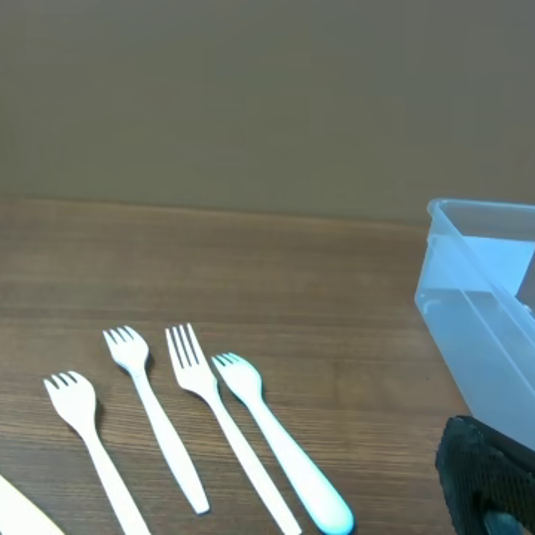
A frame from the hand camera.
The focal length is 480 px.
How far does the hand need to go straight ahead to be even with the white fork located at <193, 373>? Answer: 8.4 in
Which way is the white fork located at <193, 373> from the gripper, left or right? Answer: left
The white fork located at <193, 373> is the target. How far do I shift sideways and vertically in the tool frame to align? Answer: 0.6 in to the left, 6.0 in down
